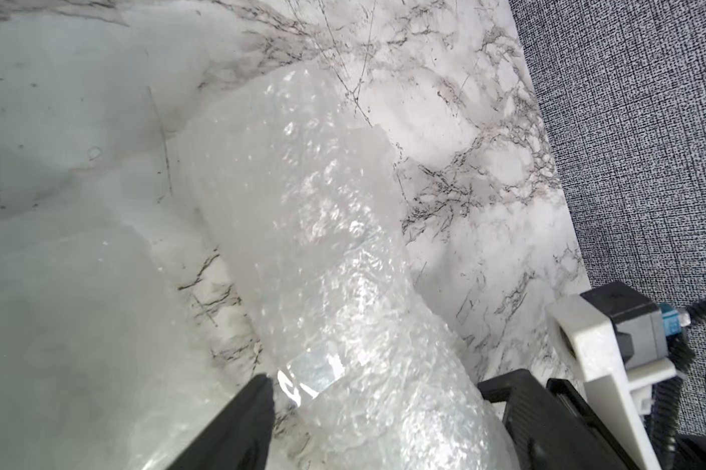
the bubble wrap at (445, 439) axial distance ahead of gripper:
2.7 cm
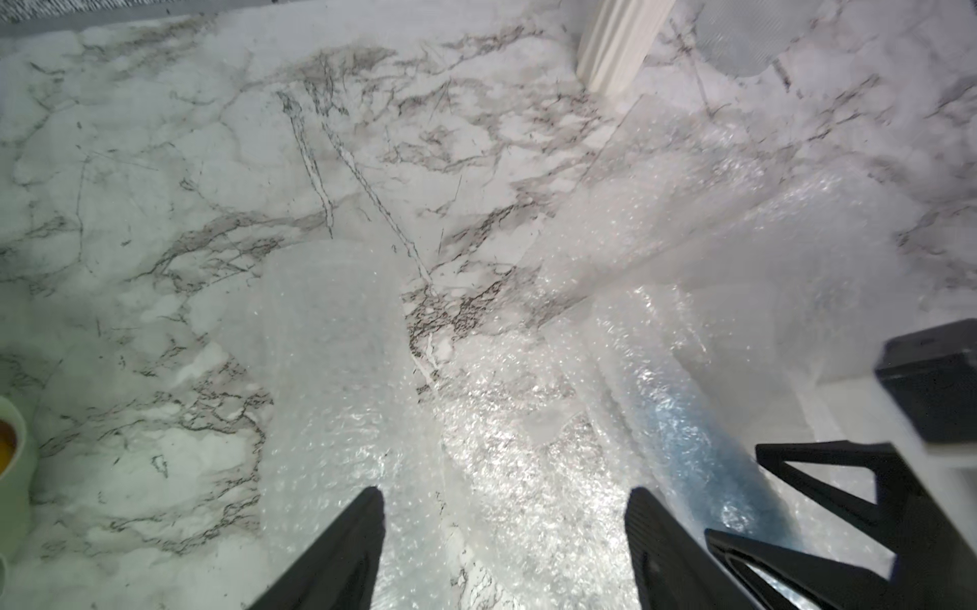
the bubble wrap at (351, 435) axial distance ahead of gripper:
7.0 cm
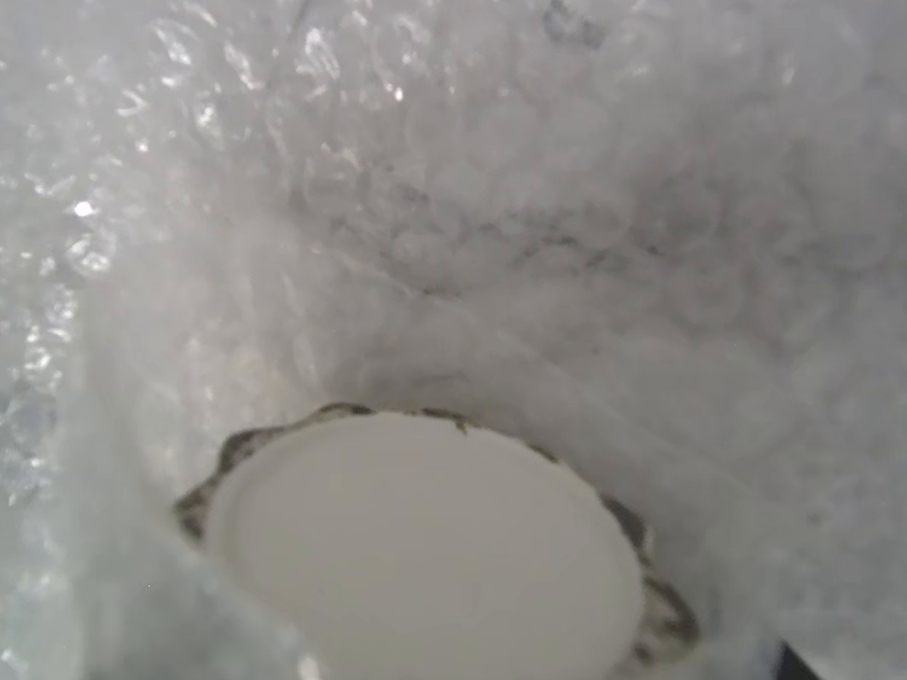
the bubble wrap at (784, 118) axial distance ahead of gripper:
2.2 cm
